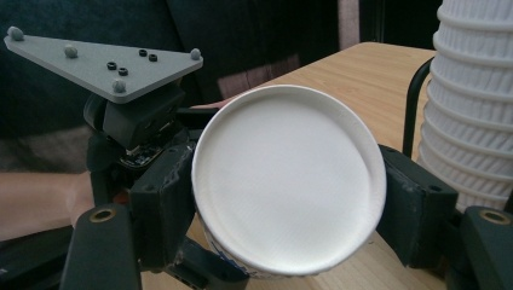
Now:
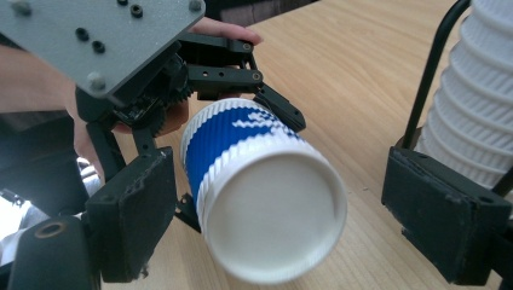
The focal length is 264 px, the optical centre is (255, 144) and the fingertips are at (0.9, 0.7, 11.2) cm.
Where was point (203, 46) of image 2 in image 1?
[202, 116]
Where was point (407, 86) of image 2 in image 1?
[396, 137]
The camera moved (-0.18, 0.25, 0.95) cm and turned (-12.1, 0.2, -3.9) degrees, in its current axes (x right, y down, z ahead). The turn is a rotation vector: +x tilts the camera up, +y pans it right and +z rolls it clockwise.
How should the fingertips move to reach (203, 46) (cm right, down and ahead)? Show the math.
Match in image 1: (202, 116)
Lens distortion: small
Corrected for the turn = (202, 116) rotated by (12.1, -0.2, 3.9) degrees = (203, 54)
Parallax in y = 54 - 46 = 8 px, too small to triangulate
Depth ≈ 16.1 cm
Right of the camera = (x - centre x) * depth / focal length = (203 - 255) * 16.1 / 264 = -3.2 cm
Down from the camera = (y - centre y) * depth / focal length = (46 - 144) * 16.1 / 264 = -6.0 cm
Offset = (right, down, depth) - fingertips = (-3.2, -6.0, 16.1) - (0.9, 0.7, 11.2) = (-4.1, -6.7, 4.9) cm
If I closed now, would that point be between the fingertips? no
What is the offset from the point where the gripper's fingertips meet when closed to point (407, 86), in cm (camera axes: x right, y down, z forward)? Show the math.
Match in image 1: (396, 137)
Lens distortion: small
Corrected for the turn = (396, 137) rotated by (12.1, -0.2, 3.9) degrees = (400, 90)
Parallax in x = 400 - 407 = -7 px, too small to triangulate
Depth ≈ 29.2 cm
Right of the camera = (x - centre x) * depth / focal length = (407 - 255) * 29.2 / 264 = 16.8 cm
Down from the camera = (y - centre y) * depth / focal length = (86 - 144) * 29.2 / 264 = -6.4 cm
Offset = (right, down, depth) - fingertips = (16.8, -6.4, 29.2) - (0.9, 0.7, 11.2) = (15.9, -7.1, 18.0) cm
If I closed now, would that point be between the fingertips? no
